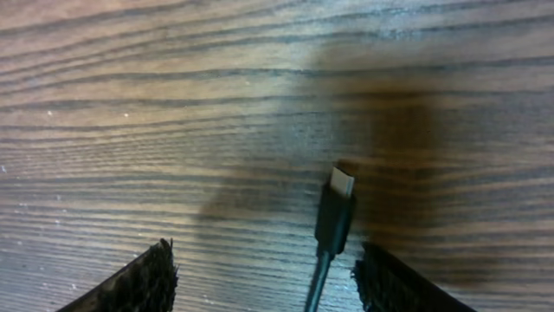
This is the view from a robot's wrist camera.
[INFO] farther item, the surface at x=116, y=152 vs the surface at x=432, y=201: The surface at x=116, y=152.
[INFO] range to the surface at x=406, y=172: 0.088 m.
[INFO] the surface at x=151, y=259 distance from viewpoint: 0.077 m.
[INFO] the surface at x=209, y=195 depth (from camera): 0.110 m.
